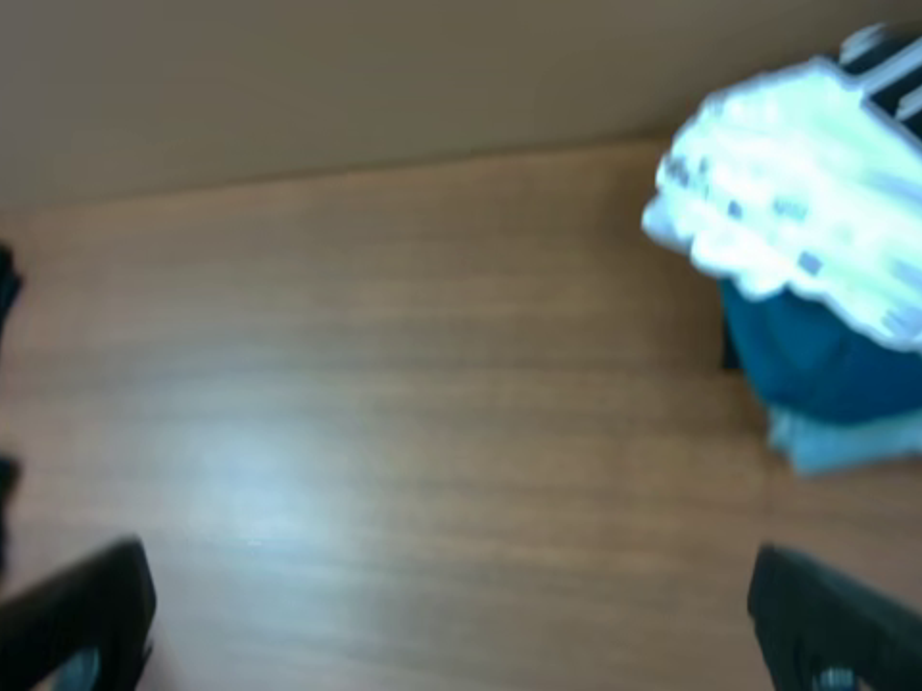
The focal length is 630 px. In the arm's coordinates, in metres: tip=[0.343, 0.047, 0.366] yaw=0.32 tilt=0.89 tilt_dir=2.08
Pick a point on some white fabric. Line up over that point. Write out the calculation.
White fabric: at (805, 204)
Where the gripper would land: (587, 621)
Offset right in the image: about 0.158 m
Offset up in the image: about 0.236 m
Image right, in the arm's axes = (cos(yaw), sin(yaw)) = (cos(0.32), sin(0.32)) = (0.949, 0.315)
Image up, in the arm's axes = (-sin(yaw), cos(yaw)) = (-0.315, 0.949)
Move = offset right * image right + offset up * image up = 0.158 * (0.949, 0.315) + 0.236 * (-0.315, 0.949) = (0.076, 0.274) m
Target = tip + move = (0.343, 0.047) + (0.076, 0.274) = (0.419, 0.321) m
Distance to move = sqrt(0.076^2 + 0.274^2) = 0.284 m
Lined up before moving (within 0.02 m)? 0.284 >= 0.02, so no
